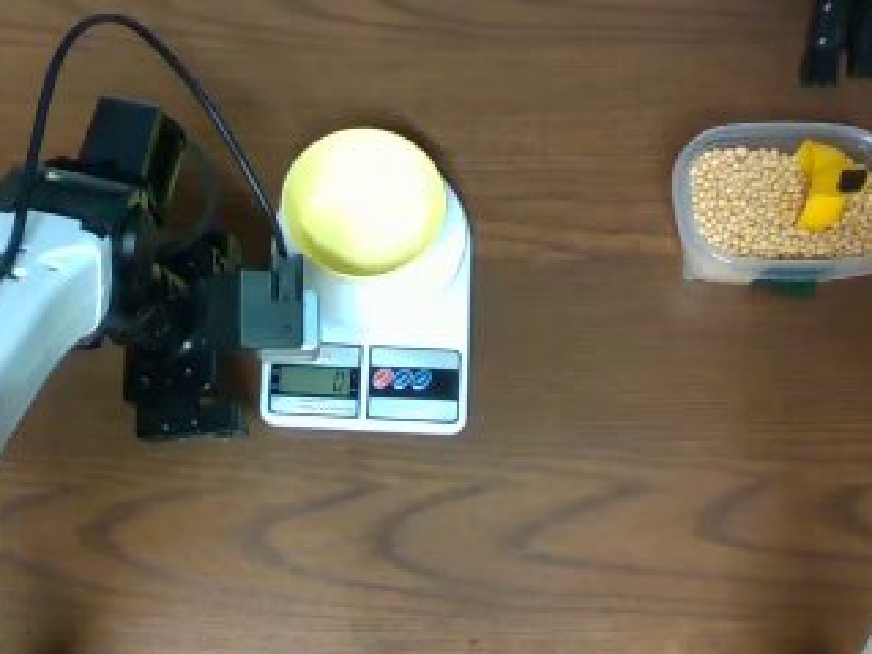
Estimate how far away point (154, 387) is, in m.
0.791
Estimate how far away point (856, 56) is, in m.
0.738
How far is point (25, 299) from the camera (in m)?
0.562
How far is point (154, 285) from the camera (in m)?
0.738
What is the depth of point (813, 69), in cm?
76.6
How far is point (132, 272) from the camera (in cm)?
65.6
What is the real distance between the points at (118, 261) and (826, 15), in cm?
45.9
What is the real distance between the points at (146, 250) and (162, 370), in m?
0.135
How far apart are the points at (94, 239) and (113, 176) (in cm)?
10.5
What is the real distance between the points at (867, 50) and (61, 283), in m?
0.496
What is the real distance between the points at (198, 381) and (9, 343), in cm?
25.0
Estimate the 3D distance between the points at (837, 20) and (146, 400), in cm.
48.6
